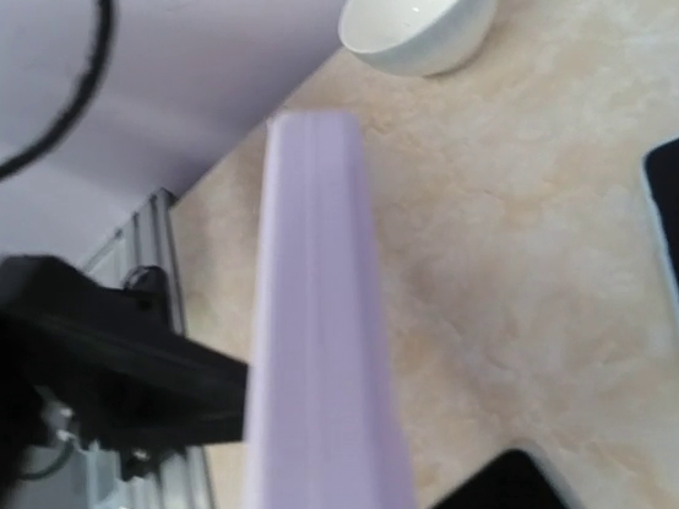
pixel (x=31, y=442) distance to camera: 16.4 cm.
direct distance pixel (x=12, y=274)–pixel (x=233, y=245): 37.0 cm.
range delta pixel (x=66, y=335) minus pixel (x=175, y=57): -42.6 cm.
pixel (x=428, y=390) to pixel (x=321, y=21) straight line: 39.2 cm.
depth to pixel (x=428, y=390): 33.3 cm.
